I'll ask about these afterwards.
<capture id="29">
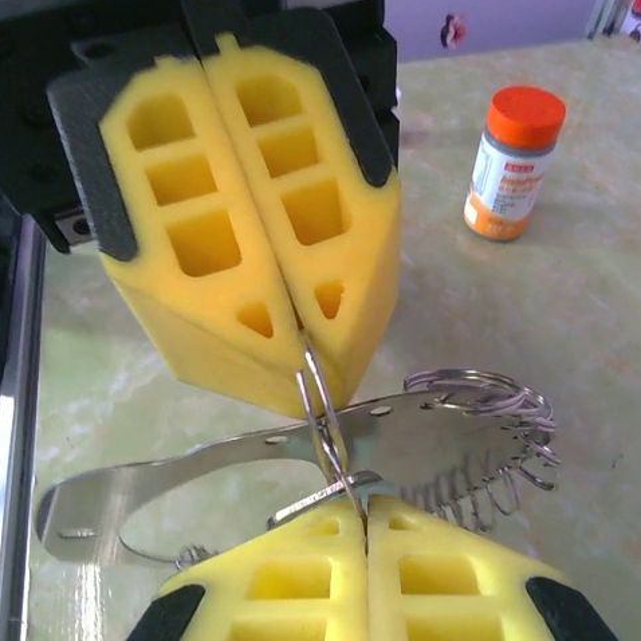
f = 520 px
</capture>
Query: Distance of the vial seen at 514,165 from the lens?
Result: It's 36.7 centimetres away.
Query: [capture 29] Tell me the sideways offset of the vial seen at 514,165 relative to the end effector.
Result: 11.0 centimetres to the right, roughly.
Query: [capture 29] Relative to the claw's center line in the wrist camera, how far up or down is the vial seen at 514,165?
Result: Offset is 1.7 centimetres up.
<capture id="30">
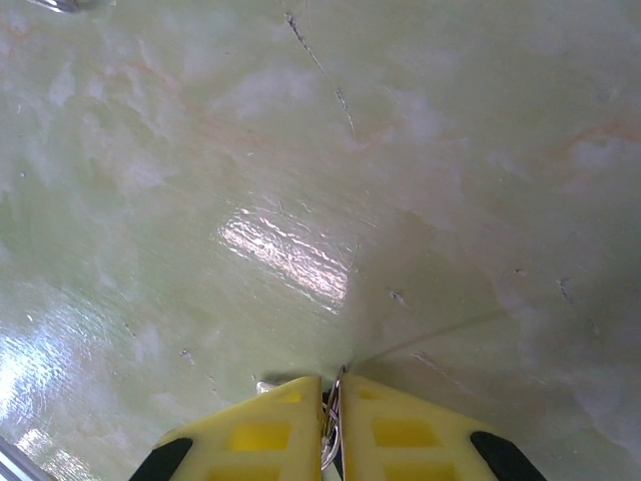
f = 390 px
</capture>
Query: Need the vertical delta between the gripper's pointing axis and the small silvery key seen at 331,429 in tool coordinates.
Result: Should be 0.6 centimetres down.
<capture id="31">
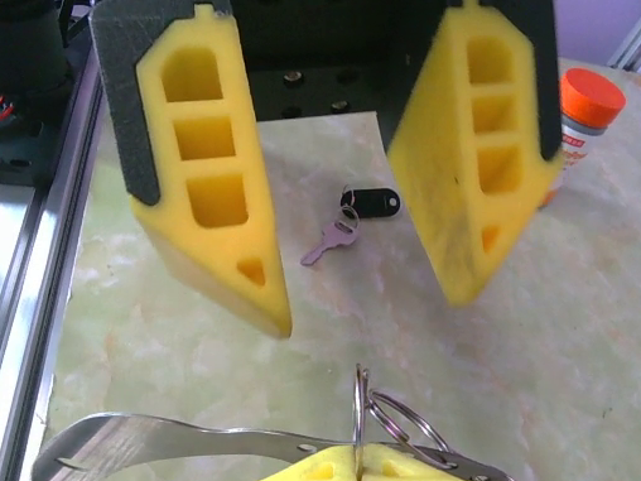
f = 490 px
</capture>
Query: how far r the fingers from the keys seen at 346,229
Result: That's about 27.8 centimetres.
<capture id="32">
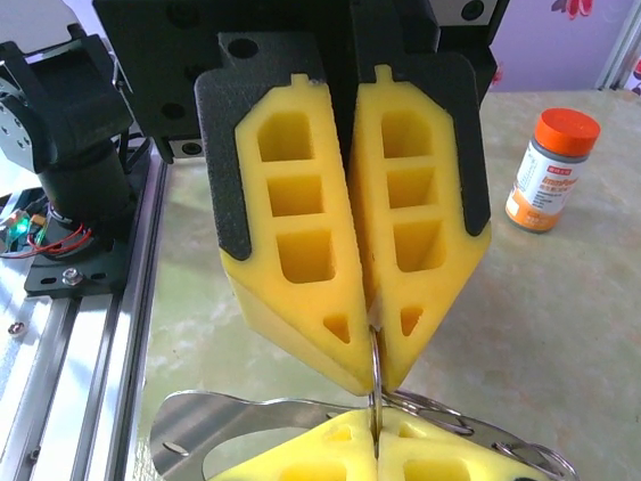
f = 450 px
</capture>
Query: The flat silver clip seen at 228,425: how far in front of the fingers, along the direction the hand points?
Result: 4.7 centimetres more.
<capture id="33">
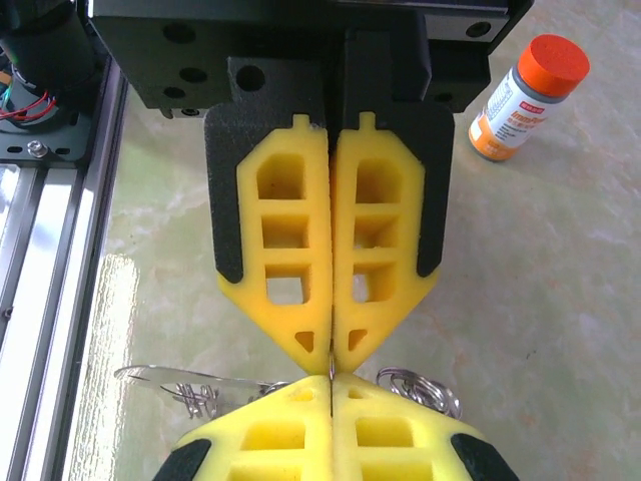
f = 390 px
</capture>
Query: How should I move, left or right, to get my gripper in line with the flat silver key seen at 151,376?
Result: From what I can see, left.
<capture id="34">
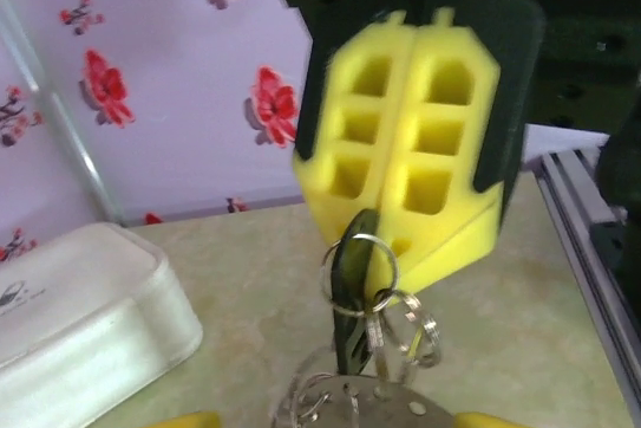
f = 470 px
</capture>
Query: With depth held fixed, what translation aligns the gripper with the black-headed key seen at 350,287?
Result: About 0.3 centimetres to the right and 1.5 centimetres up.
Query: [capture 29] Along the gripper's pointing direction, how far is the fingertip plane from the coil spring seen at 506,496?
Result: Around 16.1 centimetres forward.
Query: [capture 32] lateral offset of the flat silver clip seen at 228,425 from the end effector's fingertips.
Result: Roughly 5.1 centimetres to the left.
